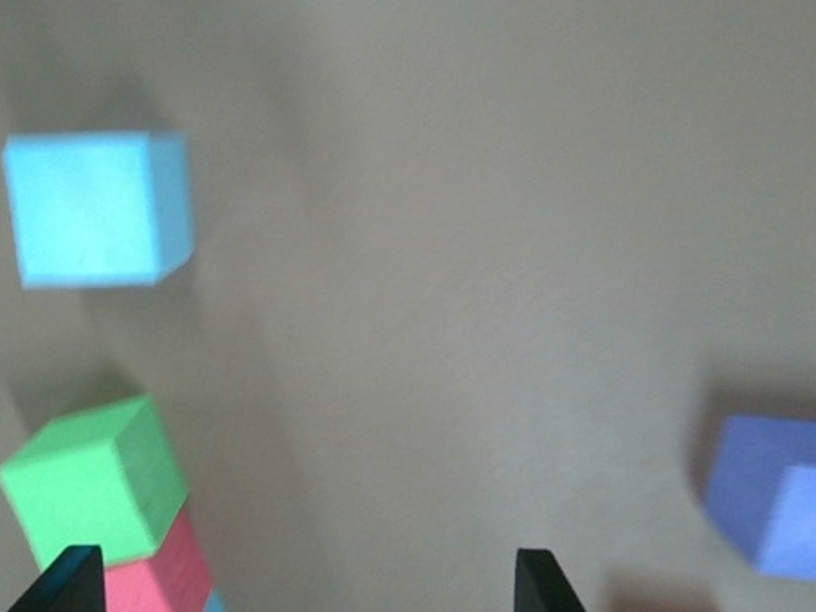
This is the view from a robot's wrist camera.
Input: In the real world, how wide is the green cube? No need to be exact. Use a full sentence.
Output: The estimated width of the green cube is 8cm.
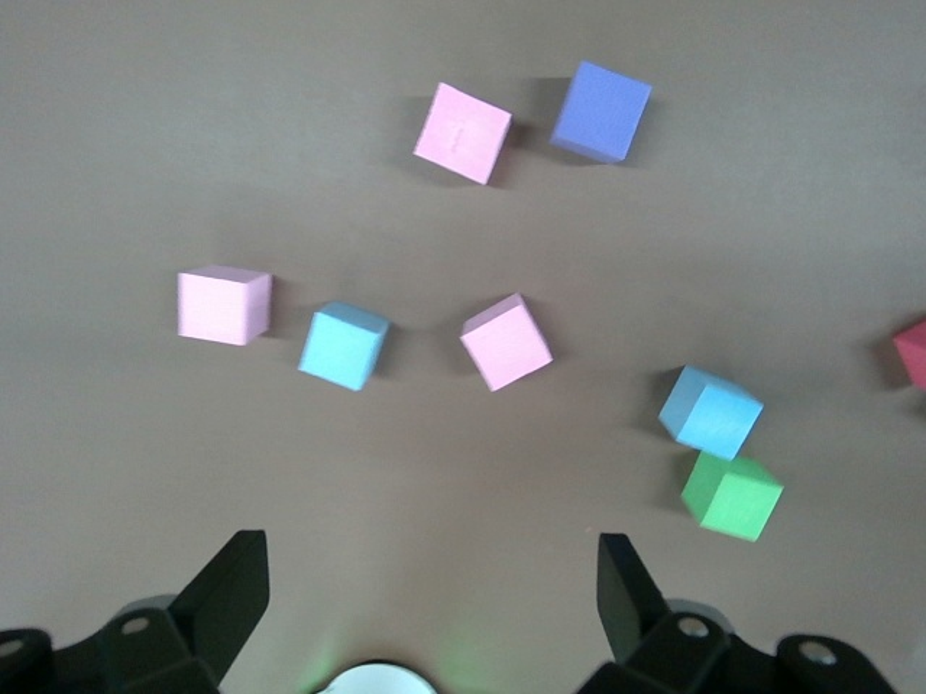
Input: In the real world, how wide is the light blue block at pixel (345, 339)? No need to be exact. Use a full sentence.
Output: The estimated width of the light blue block at pixel (345, 339) is 7cm.
